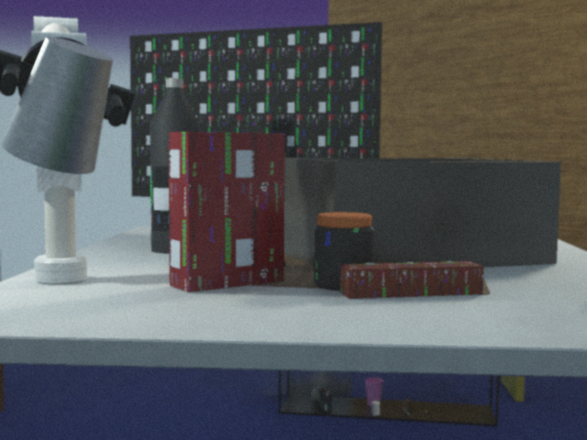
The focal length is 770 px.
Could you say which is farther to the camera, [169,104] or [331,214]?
[169,104]

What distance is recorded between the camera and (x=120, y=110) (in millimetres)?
687

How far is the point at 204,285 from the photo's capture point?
1.03 metres

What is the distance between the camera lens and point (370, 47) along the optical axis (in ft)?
4.92

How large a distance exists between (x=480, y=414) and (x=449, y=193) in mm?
2263

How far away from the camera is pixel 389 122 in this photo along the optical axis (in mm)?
6389

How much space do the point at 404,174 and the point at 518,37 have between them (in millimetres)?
4519

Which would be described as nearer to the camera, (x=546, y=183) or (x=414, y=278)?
(x=414, y=278)

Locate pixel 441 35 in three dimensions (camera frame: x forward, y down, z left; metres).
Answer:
(5.884, -1.404, -1.125)

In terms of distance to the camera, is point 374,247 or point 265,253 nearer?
point 265,253

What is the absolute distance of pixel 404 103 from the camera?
6233mm

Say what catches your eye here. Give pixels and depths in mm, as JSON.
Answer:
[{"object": "box", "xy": [226, 209], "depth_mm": 1037}, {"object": "cup", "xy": [61, 108], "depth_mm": 629}]

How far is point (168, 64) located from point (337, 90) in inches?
15.52

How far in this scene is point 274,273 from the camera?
109.2 centimetres

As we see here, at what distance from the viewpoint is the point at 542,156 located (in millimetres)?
5218

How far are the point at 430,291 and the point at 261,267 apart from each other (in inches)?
9.27

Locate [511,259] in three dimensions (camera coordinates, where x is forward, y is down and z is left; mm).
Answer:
(1262, 65, -355)

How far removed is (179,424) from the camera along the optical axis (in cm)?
312.3
